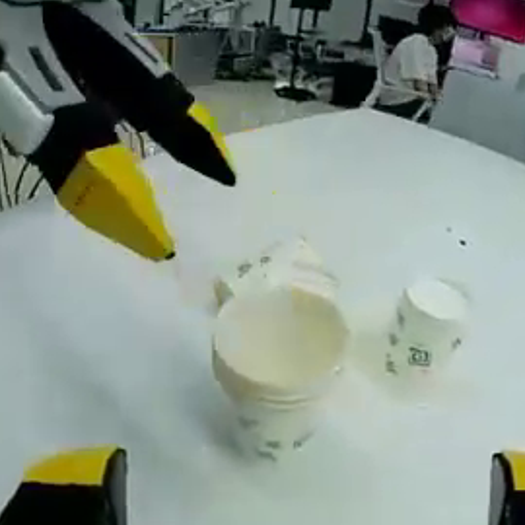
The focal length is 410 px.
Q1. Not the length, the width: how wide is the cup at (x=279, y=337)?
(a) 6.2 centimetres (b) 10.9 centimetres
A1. (a)

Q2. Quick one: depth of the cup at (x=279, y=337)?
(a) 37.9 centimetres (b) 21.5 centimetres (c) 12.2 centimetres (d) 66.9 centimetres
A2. (b)

